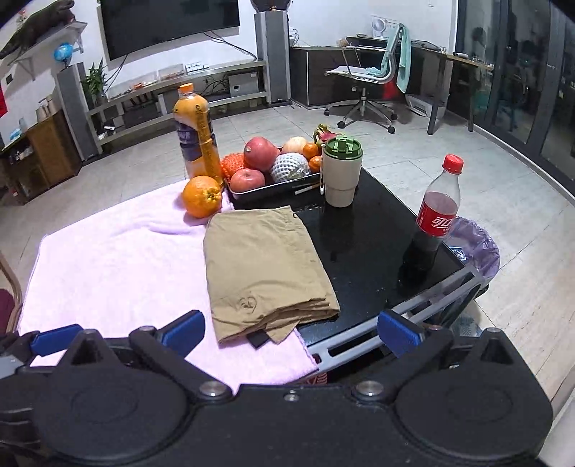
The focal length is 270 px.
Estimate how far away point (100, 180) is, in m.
1.593
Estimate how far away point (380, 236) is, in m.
0.529
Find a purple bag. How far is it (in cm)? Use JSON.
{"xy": [478, 248], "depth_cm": 65.5}
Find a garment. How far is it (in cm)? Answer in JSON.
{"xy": [262, 266], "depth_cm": 44.7}
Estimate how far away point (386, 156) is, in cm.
150.7
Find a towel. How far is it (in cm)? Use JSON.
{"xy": [108, 259], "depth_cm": 51.1}
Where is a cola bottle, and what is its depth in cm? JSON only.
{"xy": [437, 216], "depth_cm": 35.1}
